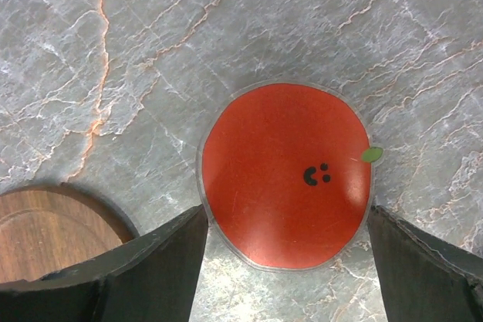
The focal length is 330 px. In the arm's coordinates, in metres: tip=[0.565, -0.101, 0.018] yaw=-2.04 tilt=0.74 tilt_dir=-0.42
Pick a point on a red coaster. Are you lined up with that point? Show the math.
Red coaster: at (285, 175)
Where the gripper would land if lowered vertically: (286, 212)
Offset right in the image: about -0.001 m
Offset up in the image: about 0.017 m
Image right, in the arm's axes = (cos(yaw), sin(yaw)) = (cos(-2.04), sin(-2.04)) = (-0.452, -0.892)
Image up, in the arm's axes = (-sin(yaw), cos(yaw)) = (0.892, -0.452)
Move = offset right * image right + offset up * image up = -0.001 * (-0.452, -0.892) + 0.017 * (0.892, -0.452) = (0.016, -0.007) m
New position = tip + move = (0.565, -0.101) + (0.016, -0.007) = (0.581, -0.108) m
Distance to move = sqrt(0.016^2 + (-0.007)^2) = 0.017 m
Lined up (within 0.02 m)? 0.017 < 0.02, so yes
